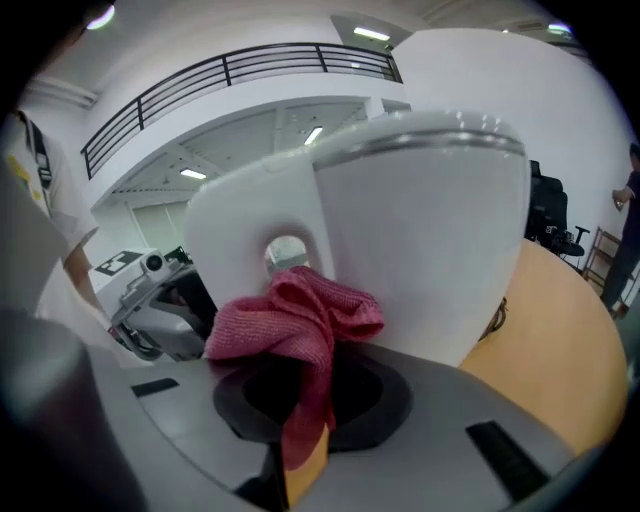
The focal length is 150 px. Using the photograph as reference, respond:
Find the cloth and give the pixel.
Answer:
(301, 314)

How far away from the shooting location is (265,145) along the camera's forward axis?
3643 millimetres
